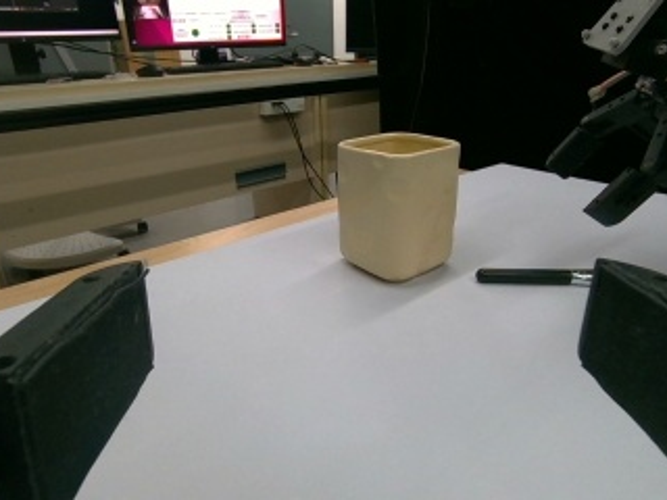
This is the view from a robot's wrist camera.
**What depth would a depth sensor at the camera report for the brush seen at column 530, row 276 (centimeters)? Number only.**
37.5

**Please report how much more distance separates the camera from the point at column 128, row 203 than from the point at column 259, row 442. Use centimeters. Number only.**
118.1

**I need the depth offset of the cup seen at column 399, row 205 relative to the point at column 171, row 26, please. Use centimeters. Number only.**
-130.1

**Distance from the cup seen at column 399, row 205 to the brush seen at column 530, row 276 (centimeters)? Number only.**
12.6

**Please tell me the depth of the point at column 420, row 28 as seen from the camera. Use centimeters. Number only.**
143.9

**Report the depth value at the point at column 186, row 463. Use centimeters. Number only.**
22.0

